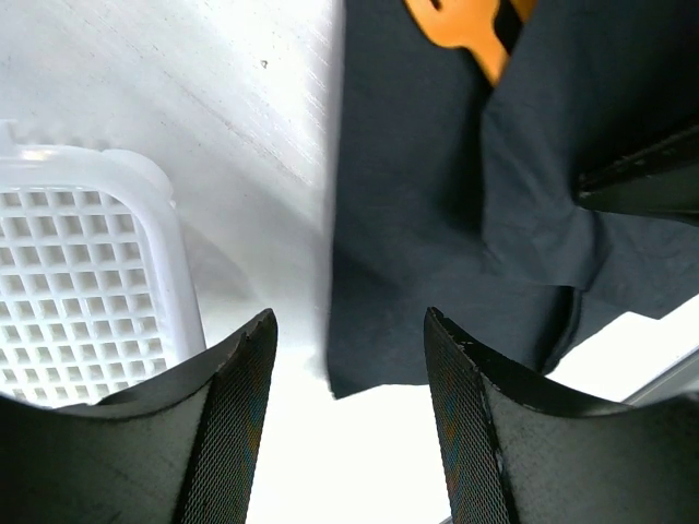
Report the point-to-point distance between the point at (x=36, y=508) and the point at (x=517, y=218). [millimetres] 143
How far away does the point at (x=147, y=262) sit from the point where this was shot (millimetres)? 133
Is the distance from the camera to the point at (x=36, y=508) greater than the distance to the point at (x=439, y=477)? no
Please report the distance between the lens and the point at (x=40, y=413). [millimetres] 40
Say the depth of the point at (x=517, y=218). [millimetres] 147
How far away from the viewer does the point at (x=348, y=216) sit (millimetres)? 144
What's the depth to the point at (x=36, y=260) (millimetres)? 127
